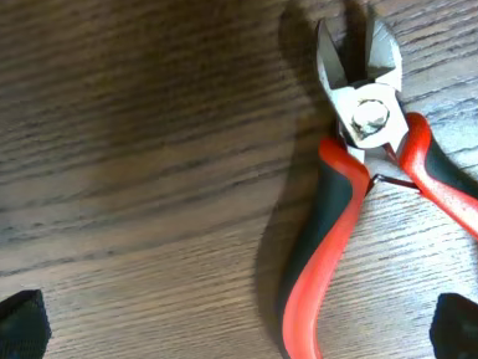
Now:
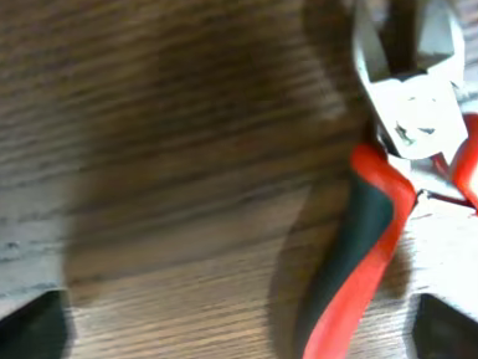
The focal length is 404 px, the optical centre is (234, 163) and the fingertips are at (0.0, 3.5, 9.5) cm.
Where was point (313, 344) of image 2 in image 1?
[291, 305]
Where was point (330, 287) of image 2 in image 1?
[304, 256]
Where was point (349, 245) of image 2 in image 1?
[318, 222]
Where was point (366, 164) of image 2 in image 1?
[331, 154]
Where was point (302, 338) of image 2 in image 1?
[282, 301]
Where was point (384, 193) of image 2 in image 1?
[345, 177]
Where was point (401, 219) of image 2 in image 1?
[359, 199]
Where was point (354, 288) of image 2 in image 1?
[323, 256]
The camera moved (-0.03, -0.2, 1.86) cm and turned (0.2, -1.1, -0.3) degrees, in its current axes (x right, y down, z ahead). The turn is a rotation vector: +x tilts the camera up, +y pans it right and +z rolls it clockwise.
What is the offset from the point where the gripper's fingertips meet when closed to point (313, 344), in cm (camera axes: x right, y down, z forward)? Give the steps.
In image 1: (291, 305)
Lens distortion: small
Without the rotation = (291, 305) rotated by (-0.2, 1.1, 0.3) degrees = (298, 307)
Shift in y = 307 - 344 = -37 px
Pixels from centre = 307 - 163 = 144 px
Depth = (focal length * move down - pixels from centre * move ahead) / shift = (404 * (-0.2) - 144 * 1.86) / (-37) = (-80.8 - 267.84) / (-37) = -348.64 / (-37) = 9.4 cm
Right of the camera = (x - centre x) * depth / focal length = (313 - 234) * 9.4 / 404 = 1.8 cm
Down from the camera = (y - centre y) * depth / focal length = (344 - 163) * 9.4 / 404 = 4.2 cm
From the fingertips = (right, down, depth) - fingertips = (1.8, 4.2, 9.4) - (0.0, 3.5, 9.5) = (1.8, 0.7, -0.1) cm
Between the fingers? yes
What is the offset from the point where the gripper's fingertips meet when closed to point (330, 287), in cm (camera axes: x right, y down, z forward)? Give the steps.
In image 1: (304, 256)
Lens distortion: small
Without the rotation = (304, 256) rotated by (-0.2, 1.1, 0.3) degrees = (312, 258)
Shift in y = 258 - 287 = -29 px
Pixels from centre = 258 - 163 = 95 px
Depth = (focal length * move down - pixels from centre * move ahead) / shift = (404 * (-0.2) - 95 * 1.86) / (-29) = (-80.8 - 176.7) / (-29) = -257.5 / (-29) = 8.9 cm
Right of the camera = (x - centre x) * depth / focal length = (330 - 234) * 8.9 / 404 = 2.1 cm
Down from the camera = (y - centre y) * depth / focal length = (287 - 163) * 8.9 / 404 = 2.7 cm
From the fingertips = (right, down, depth) - fingertips = (2.1, 2.7, 8.9) - (0.0, 3.5, 9.5) = (2.1, -0.8, -0.6) cm
Between the fingers? maybe
